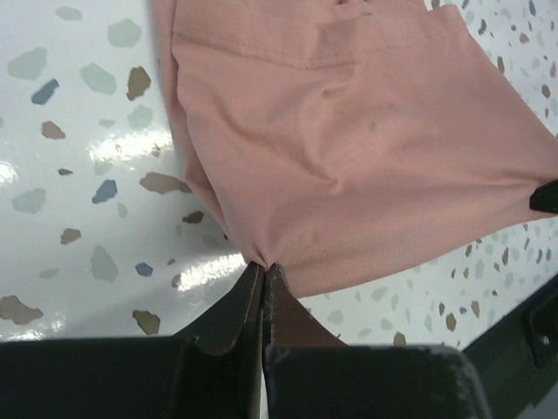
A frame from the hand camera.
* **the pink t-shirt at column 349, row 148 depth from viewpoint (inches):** 8.8
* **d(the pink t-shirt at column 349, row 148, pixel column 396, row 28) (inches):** 4.5
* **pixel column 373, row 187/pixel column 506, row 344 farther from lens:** pixel column 506, row 344
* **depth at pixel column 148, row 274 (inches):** 7.8
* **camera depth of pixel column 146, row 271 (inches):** 7.8
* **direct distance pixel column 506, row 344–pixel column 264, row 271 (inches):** 14.7
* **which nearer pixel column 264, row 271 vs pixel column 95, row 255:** pixel column 264, row 271
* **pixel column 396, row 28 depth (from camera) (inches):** 10.2
